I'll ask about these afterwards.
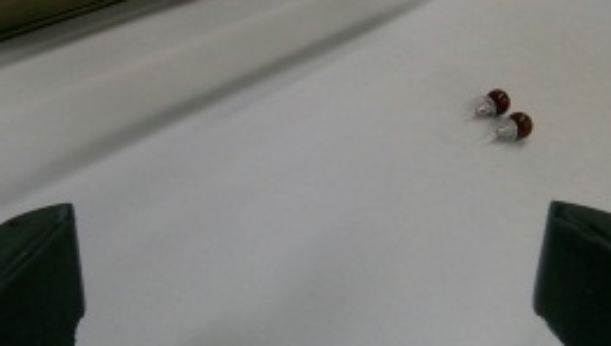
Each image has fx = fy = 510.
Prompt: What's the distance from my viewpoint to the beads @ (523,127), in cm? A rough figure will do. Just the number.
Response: 22

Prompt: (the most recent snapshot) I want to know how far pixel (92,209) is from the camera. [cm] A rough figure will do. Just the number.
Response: 16

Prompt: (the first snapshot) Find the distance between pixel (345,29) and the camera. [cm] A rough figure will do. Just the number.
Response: 27

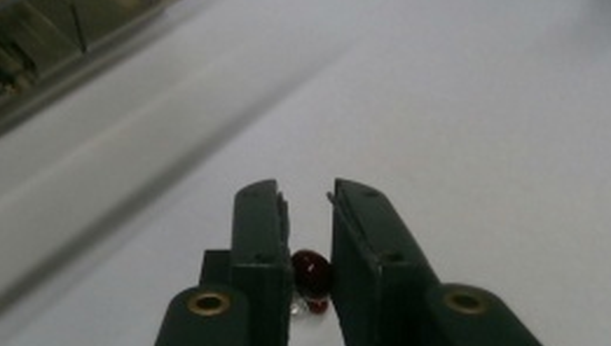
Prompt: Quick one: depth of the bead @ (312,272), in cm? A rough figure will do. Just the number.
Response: 9

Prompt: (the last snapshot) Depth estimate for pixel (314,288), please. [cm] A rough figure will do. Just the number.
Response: 9

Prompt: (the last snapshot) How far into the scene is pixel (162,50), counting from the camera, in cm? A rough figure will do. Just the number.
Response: 25

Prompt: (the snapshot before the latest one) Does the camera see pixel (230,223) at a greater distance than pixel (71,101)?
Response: No

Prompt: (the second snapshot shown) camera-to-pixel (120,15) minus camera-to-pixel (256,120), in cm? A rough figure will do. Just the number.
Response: -8

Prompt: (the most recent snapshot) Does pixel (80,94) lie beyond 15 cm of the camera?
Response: Yes

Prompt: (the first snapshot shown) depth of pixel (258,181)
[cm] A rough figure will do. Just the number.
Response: 19

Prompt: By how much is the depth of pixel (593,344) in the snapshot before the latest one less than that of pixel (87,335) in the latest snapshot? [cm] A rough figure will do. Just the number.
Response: 9

